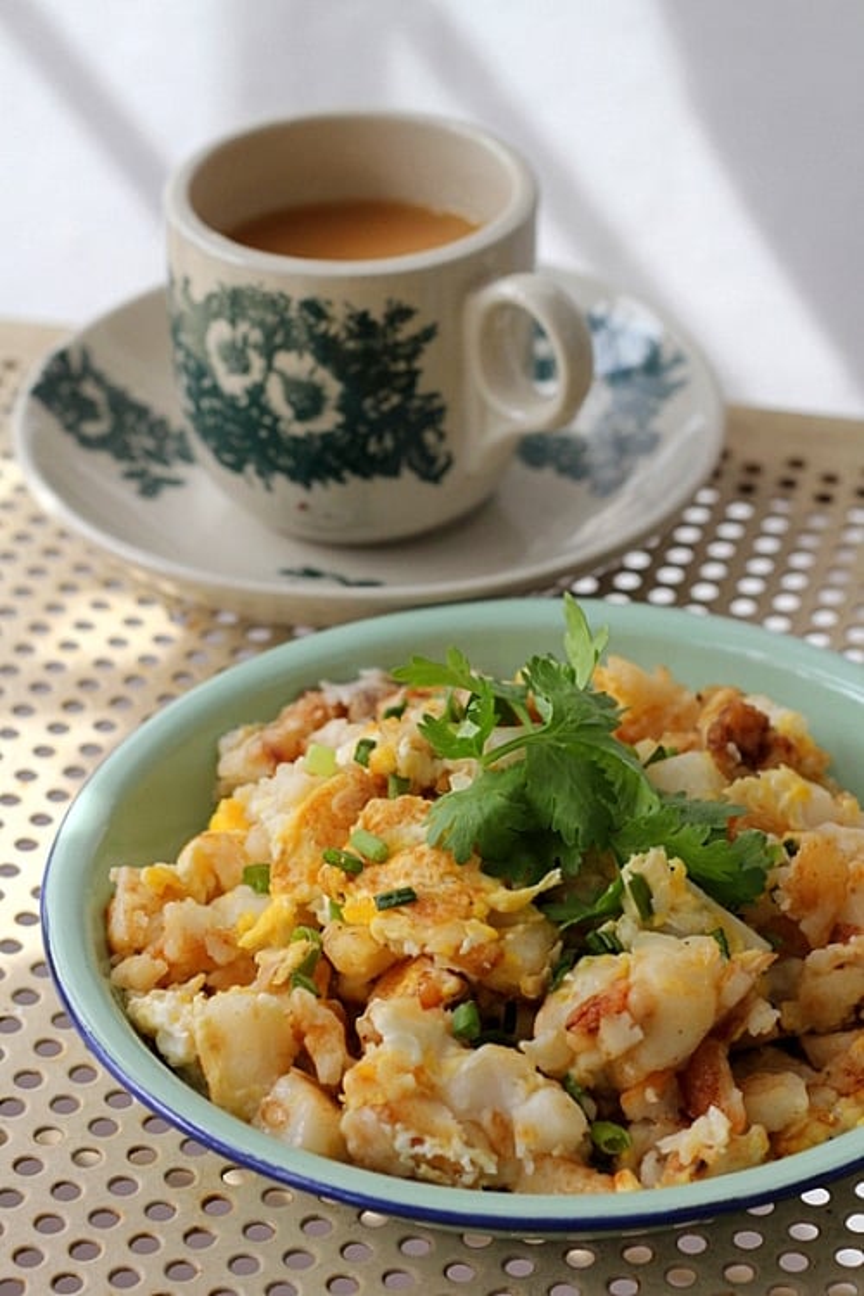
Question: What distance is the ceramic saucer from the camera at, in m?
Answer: 0.611

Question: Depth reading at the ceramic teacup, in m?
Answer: 0.591

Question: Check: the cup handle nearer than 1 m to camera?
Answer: yes

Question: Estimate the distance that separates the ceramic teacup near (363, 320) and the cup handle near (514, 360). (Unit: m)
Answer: 0.037

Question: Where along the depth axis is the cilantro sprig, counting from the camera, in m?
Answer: 0.478

